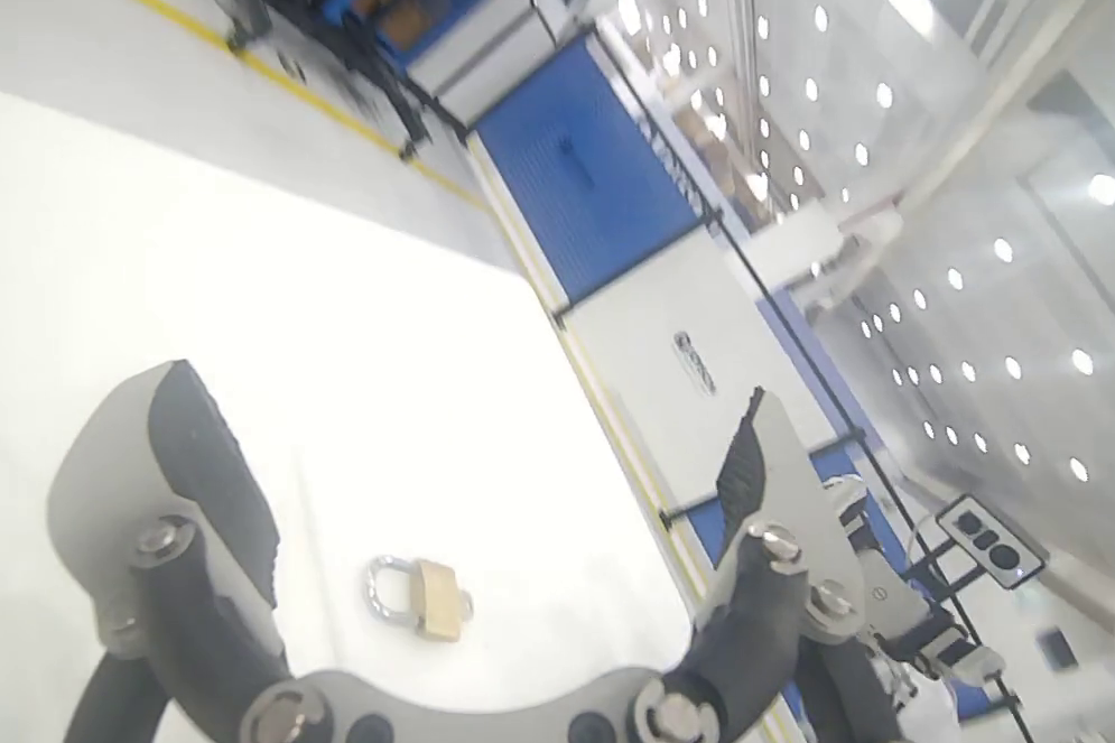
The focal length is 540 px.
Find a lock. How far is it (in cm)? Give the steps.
Position in the image: (437, 613)
Opposite edges: (404, 625), (432, 561)
Apparent span = √((432 − 404)² + (625 − 561)²) = 70 px
Physical span ≈ 4.2 cm
Depth = focal length × physical span ÷ apparent span = 540 × 4.2 ÷ 70 = 32.4 cm
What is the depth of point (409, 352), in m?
0.465
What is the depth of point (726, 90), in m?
4.960
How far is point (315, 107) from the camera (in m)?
2.192
